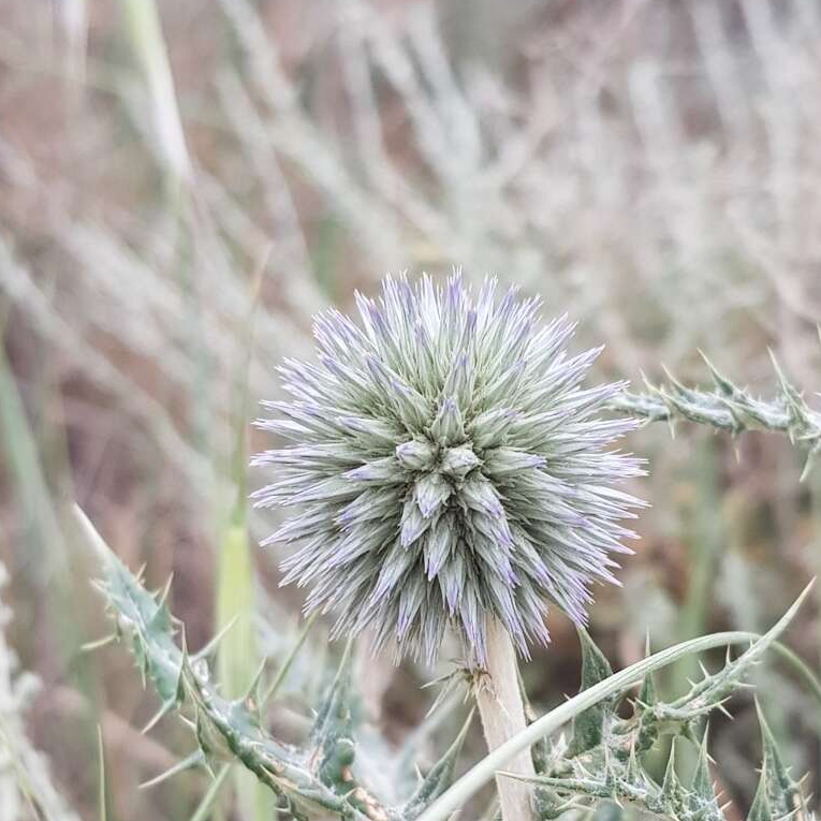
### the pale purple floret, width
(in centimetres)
4.5

